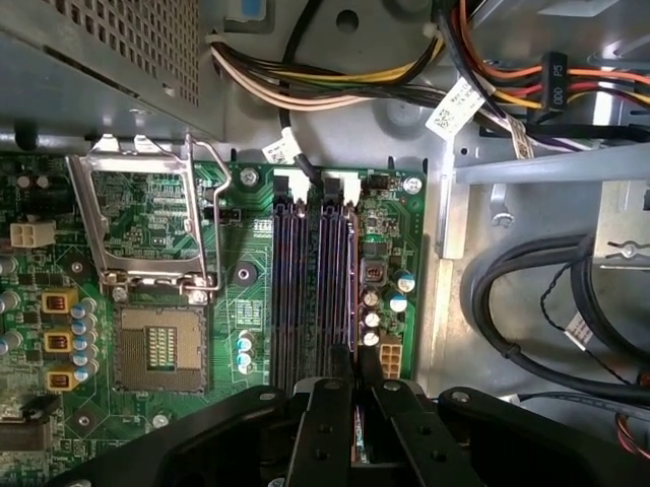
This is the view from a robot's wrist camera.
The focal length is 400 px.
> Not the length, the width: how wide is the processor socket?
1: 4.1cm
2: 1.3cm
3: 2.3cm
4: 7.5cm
1
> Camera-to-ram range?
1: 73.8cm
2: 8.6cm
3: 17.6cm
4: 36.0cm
3
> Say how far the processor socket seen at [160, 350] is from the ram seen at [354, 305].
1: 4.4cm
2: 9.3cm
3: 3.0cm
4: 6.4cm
2
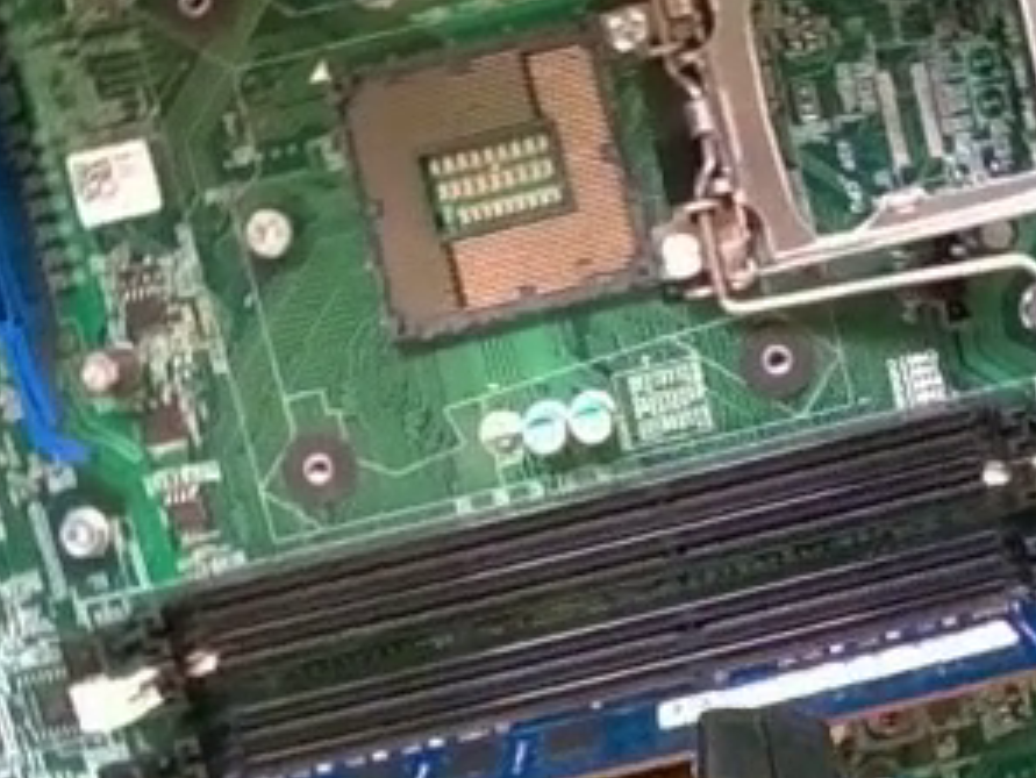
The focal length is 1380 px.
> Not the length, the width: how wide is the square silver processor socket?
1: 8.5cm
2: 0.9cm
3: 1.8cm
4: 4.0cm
4
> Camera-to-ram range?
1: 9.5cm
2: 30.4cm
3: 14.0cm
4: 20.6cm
4
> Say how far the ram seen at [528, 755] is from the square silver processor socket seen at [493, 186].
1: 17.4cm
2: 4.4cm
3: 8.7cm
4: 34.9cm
3
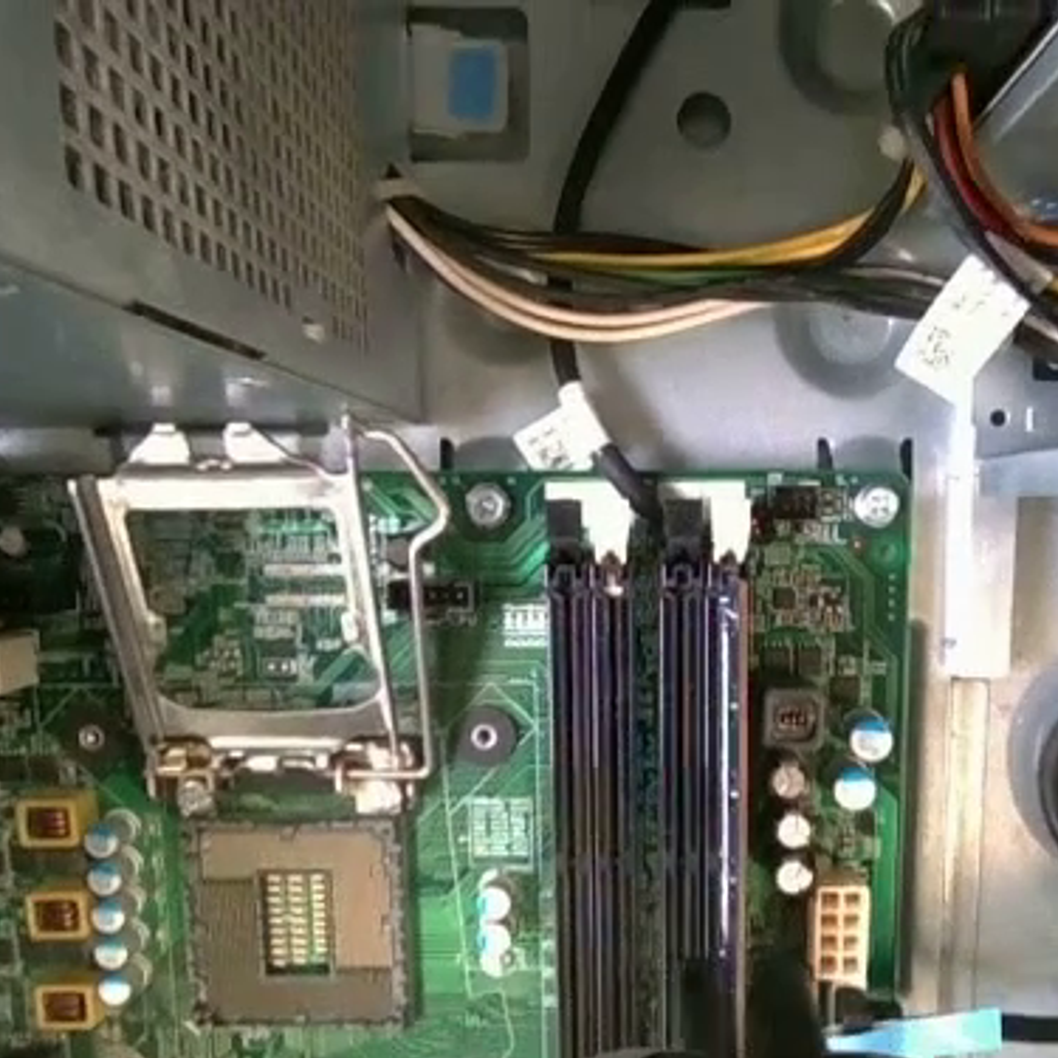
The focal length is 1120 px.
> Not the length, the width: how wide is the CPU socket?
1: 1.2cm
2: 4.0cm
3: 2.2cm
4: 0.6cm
2
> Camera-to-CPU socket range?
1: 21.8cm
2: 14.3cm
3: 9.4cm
1
